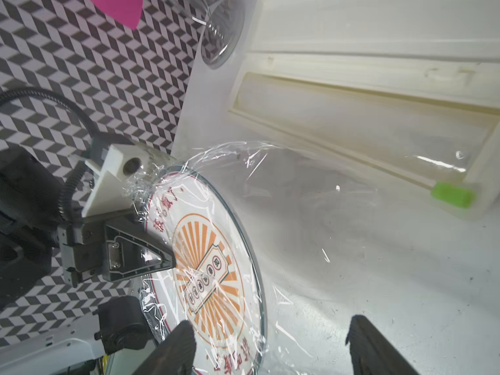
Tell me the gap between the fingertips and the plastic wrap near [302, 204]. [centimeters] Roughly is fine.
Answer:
23
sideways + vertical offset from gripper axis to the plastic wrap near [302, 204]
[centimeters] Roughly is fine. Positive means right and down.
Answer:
[8, 6]
